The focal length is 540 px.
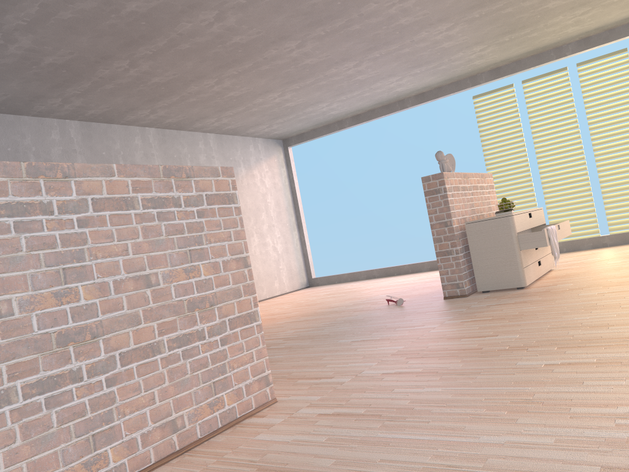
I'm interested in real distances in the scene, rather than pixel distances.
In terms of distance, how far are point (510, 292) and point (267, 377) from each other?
8.56ft

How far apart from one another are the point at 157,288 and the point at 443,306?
2758 millimetres

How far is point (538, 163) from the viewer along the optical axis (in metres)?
6.85

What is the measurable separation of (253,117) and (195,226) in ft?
17.2

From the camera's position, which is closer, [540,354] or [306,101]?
[540,354]

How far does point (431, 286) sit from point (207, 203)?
3940 mm

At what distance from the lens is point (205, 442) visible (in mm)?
2025

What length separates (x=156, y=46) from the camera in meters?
4.41

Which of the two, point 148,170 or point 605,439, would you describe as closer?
point 605,439

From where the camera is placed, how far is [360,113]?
8.13m

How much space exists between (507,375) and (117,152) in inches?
212

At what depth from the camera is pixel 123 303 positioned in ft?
6.08

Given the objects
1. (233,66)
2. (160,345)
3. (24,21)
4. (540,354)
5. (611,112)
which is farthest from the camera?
(611,112)

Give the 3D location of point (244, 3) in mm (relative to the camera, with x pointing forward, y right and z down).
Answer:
(3953, -506, -1687)

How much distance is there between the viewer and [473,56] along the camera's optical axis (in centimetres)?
633

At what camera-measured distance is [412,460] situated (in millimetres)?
1533

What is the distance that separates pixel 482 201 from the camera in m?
5.28

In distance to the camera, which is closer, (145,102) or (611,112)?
(145,102)

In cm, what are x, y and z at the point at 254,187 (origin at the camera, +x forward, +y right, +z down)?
(823, -90, -74)

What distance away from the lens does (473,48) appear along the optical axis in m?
6.03

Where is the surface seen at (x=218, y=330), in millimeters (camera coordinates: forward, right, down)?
(2190, -384, 379)

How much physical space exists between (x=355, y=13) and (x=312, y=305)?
307cm

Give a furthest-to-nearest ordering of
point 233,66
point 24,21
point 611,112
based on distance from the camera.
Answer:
point 611,112 > point 233,66 > point 24,21
